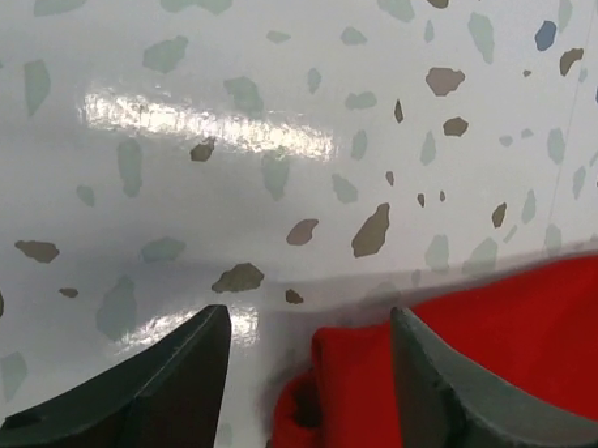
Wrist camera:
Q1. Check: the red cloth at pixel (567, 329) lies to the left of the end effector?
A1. no

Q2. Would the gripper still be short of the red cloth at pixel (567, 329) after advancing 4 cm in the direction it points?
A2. yes

